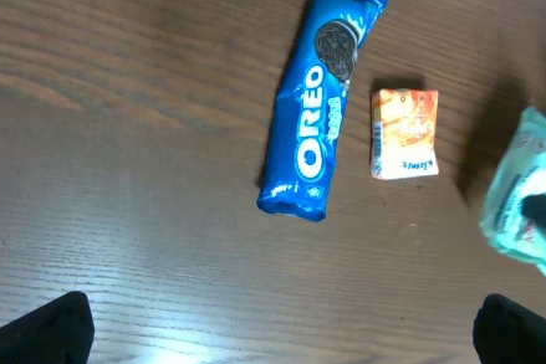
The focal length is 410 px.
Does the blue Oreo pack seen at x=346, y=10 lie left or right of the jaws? right
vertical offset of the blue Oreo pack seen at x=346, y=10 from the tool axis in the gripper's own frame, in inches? up 1.9
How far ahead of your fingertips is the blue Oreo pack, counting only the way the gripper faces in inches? 10.4
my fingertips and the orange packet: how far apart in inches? 10.7
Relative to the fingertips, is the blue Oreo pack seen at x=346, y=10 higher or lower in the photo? higher
